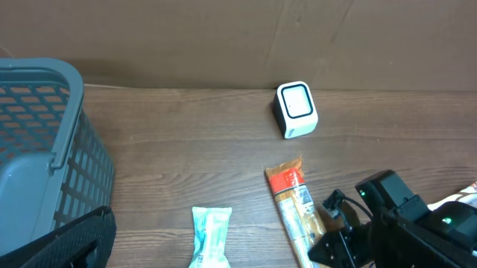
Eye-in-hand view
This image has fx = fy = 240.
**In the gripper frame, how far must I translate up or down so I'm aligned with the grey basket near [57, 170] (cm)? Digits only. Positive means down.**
9.8

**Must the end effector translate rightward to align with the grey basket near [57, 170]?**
no

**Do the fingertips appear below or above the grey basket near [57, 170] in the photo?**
below

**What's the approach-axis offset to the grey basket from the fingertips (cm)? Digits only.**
17.7

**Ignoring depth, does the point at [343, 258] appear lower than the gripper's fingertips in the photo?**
yes

